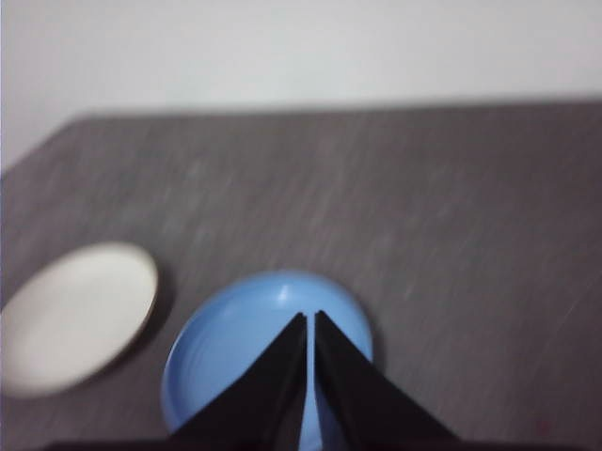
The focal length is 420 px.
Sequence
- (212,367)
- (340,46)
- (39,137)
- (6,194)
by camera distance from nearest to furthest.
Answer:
(212,367), (340,46), (6,194), (39,137)

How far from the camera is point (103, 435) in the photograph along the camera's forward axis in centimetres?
40.2

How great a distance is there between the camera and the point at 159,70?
0.807m

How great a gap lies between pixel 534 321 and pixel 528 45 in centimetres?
42.5

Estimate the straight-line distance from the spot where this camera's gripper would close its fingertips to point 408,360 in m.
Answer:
0.306

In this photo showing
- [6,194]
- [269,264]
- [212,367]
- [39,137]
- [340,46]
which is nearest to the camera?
[212,367]

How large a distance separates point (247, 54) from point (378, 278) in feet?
1.574

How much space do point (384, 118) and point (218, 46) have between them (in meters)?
0.314

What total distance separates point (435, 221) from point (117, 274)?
40.2 centimetres

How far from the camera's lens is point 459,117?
0.662 m

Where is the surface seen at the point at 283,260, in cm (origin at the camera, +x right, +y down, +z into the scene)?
(-3.0, 4.5, 51.7)

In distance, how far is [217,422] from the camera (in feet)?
0.232

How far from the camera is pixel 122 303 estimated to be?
504 mm

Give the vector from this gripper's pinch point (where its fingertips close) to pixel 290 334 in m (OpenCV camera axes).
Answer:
(-0.006, -0.002, -0.018)

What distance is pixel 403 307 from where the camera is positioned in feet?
1.438

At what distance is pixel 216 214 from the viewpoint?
604 millimetres

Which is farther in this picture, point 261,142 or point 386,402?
point 261,142

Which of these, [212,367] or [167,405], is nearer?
[167,405]

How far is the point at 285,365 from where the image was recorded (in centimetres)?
9.0

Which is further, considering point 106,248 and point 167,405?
point 106,248

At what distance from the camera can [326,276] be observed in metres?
0.486

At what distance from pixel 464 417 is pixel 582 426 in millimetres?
89

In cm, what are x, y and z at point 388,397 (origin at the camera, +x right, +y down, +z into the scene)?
(1.5, 3.2, 7.7)

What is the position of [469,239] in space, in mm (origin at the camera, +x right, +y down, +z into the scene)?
(184, 17, 486)

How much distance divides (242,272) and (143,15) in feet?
1.682

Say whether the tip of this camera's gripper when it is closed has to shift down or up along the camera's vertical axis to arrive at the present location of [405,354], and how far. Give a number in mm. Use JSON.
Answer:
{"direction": "down", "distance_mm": 94}

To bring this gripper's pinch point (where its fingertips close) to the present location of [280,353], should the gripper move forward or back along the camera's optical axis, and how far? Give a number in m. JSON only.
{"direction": "back", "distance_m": 0.028}
